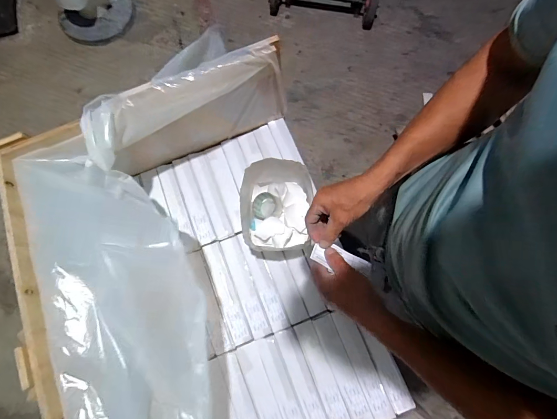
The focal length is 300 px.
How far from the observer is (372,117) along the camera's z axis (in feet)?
5.26

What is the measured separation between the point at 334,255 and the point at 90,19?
6.886 ft

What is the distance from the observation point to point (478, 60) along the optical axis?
38.4 cm

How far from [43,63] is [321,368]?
85.93 inches

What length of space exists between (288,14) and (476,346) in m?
2.01

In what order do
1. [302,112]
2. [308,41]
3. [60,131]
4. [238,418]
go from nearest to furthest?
[60,131], [238,418], [302,112], [308,41]

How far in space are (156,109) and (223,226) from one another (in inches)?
15.41

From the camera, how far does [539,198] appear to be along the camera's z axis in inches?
8.78

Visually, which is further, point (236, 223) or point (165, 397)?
point (236, 223)

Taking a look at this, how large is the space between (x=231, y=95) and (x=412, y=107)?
3.995ft

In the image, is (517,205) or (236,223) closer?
(517,205)

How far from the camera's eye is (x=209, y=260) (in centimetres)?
94.8

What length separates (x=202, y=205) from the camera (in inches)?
38.16

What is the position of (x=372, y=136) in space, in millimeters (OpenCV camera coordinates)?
(497, -386, 1561)

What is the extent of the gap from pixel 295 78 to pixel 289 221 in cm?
106.1

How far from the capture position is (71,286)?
65.9cm

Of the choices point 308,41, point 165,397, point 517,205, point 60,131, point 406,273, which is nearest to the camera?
point 517,205

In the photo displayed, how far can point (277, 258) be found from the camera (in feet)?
3.05

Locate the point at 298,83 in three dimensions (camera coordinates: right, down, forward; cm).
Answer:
(11.2, -69.3, 163.6)

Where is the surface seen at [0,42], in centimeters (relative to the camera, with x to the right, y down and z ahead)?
(-169.7, -101.6, 180.8)

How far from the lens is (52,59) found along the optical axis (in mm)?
1742

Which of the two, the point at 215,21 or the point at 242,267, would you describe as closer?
the point at 242,267

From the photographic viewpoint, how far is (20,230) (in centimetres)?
67.0
